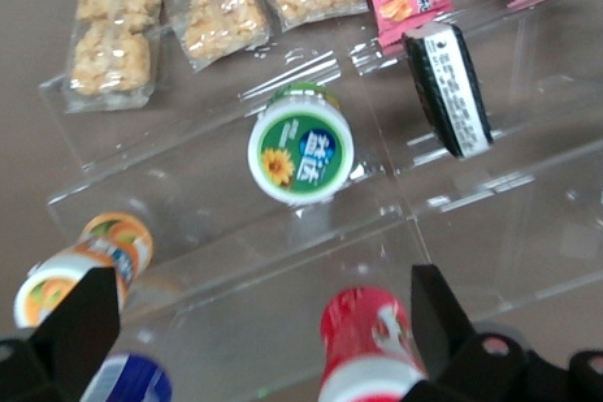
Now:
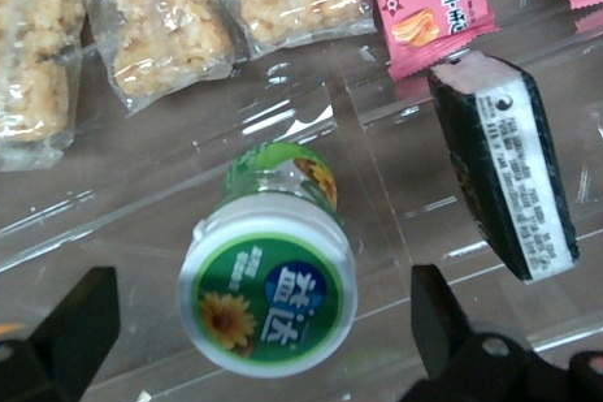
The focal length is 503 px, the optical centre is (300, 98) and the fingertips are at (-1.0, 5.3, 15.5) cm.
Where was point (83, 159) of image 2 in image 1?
[157, 111]
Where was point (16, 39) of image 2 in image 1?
[115, 19]
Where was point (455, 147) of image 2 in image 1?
[417, 78]
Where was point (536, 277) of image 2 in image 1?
[466, 156]
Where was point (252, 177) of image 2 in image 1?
[287, 96]
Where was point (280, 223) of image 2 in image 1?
[309, 107]
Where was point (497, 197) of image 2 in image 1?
[439, 103]
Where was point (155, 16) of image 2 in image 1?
[214, 2]
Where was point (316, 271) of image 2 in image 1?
[329, 135]
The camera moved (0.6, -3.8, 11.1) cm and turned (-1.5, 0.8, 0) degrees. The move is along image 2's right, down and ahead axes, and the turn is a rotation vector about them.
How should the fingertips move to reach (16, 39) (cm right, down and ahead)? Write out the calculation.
Same point in image 1: (115, 19)
Lens distortion: small
Corrected for the turn = (115, 19) rotated by (1.5, -0.8, 0) degrees = (106, 5)
Disparity in x = 106 - 16 = 90 px
Pixels from centre = 106 - 300 = -194 px
Depth = (focal length * move right - pixels from centre * move ahead) / disparity = (503 * 0.6 - (-194) * 11.1) / 90 = (301.8 - (-2153.4)) / 90 = 2455.2 / 90 = 27.3 cm
Right of the camera ~ -15.7 cm
Down from the camera ~ -3.2 cm
Offset = (right, down, depth) - fingertips = (-15.7, -3.2, 27.3) - (-1.0, 5.3, 15.5) = (-14.7, -8.5, 11.8) cm
Between the fingers? no
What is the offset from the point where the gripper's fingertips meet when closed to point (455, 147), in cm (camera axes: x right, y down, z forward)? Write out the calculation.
Same point in image 1: (417, 78)
Lens distortion: small
Corrected for the turn = (417, 78) rotated by (1.5, -0.8, 0) degrees = (410, 65)
Disparity in y = 65 - 147 = -82 px
Pixels from centre = 65 - 98 = -33 px
Depth = (focal length * move down - pixels from centre * move ahead) / disparity = (503 * (-3.8) - (-33) * 11.1) / (-82) = (-1911.4 - (-366.3)) / (-82) = -1545.1 / (-82) = 18.8 cm
Right of the camera = (x - centre x) * depth / focal length = (455 - 300) * 18.8 / 503 = 5.8 cm
Down from the camera = (y - centre y) * depth / focal length = (147 - 98) * 18.8 / 503 = 1.8 cm
Offset = (right, down, depth) - fingertips = (5.8, 1.8, 18.8) - (-1.0, 5.3, 15.5) = (6.8, -3.5, 3.3) cm
Between the fingers? no
